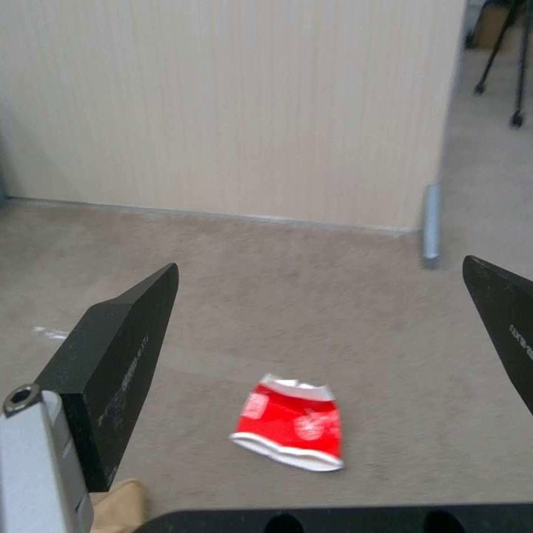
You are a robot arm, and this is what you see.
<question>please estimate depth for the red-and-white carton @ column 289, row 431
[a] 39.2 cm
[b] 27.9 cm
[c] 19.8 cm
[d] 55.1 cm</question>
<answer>d</answer>
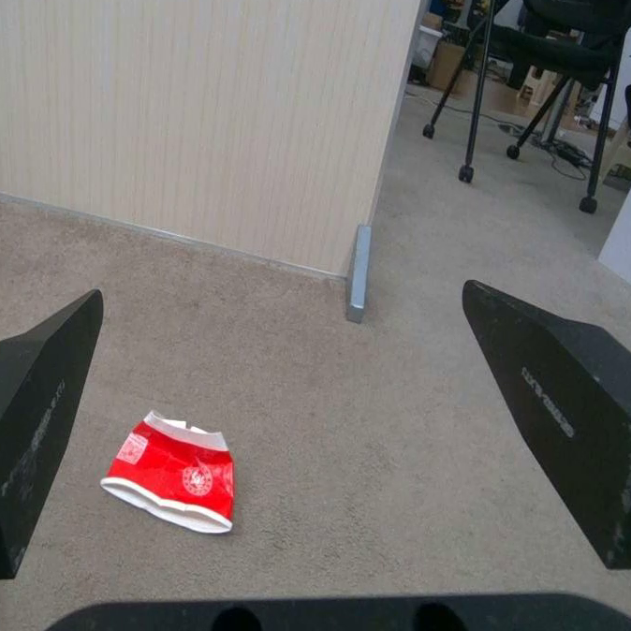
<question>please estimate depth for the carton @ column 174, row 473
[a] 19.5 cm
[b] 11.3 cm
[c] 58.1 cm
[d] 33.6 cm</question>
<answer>c</answer>
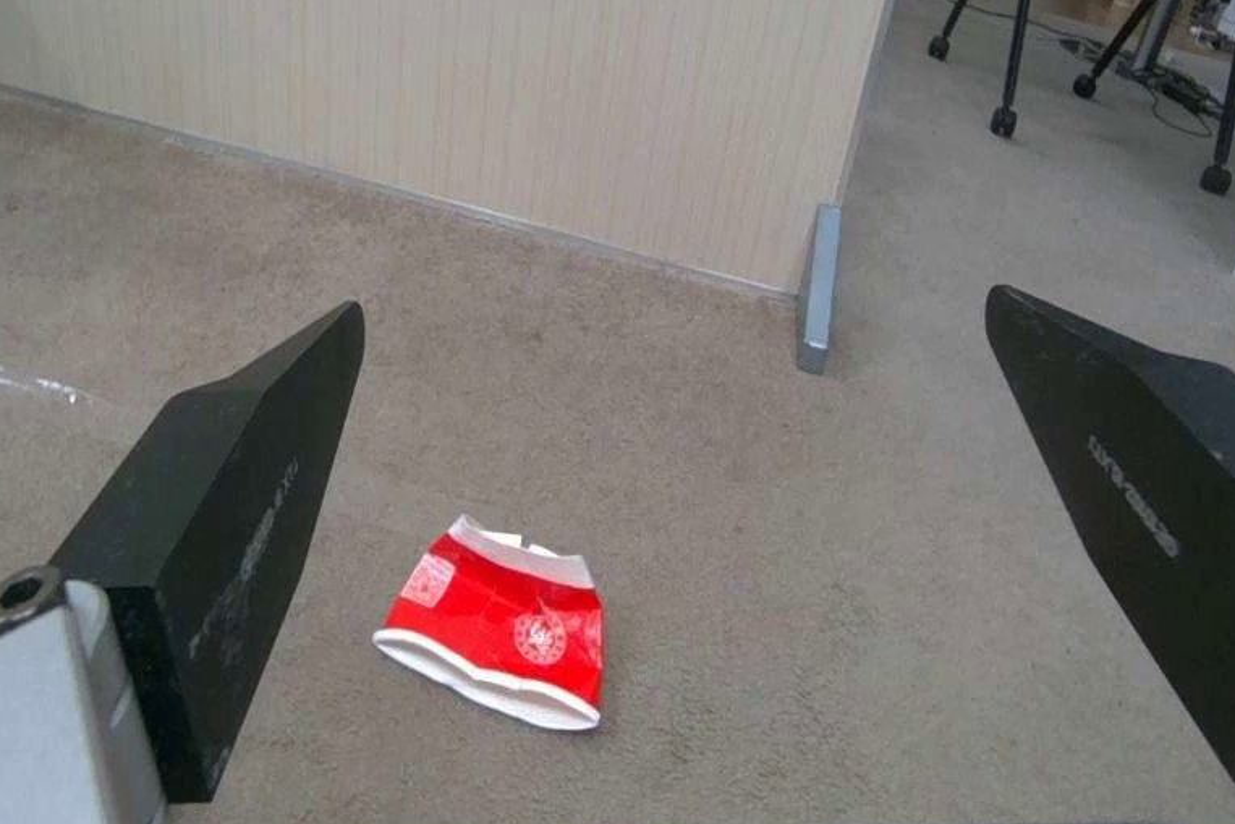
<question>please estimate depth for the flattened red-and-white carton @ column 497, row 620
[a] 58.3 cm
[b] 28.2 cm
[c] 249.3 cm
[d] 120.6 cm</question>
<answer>a</answer>
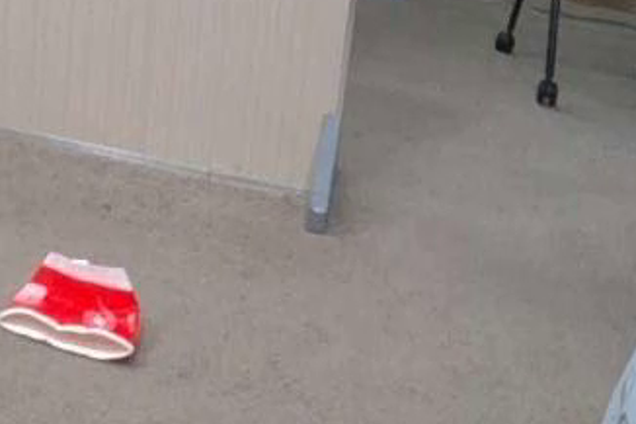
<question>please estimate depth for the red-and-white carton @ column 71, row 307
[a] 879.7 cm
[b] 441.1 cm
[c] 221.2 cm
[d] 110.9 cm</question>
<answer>d</answer>
